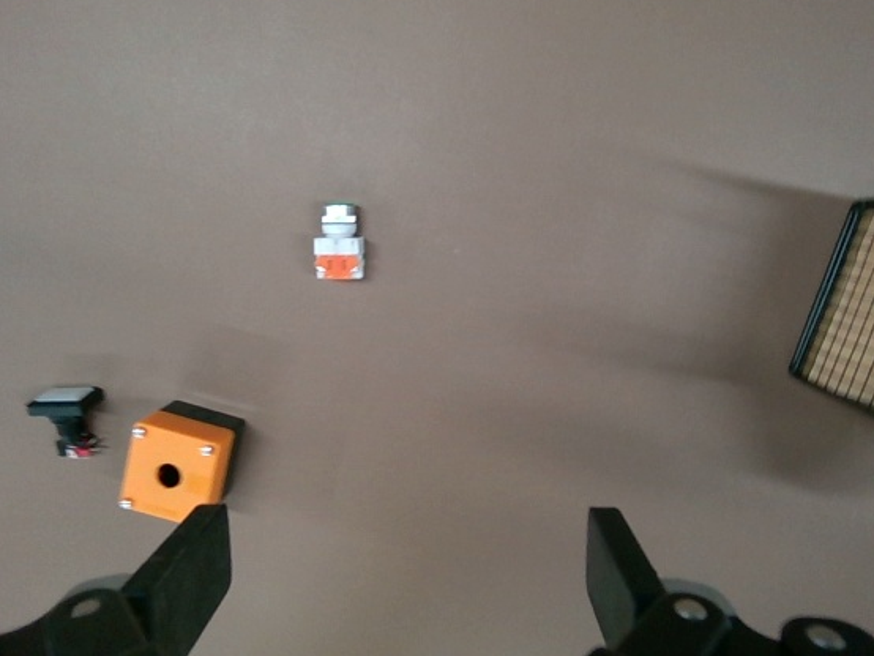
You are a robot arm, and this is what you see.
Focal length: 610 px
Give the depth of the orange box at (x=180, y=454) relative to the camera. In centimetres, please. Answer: 50.0 cm
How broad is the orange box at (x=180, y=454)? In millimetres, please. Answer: 82 mm
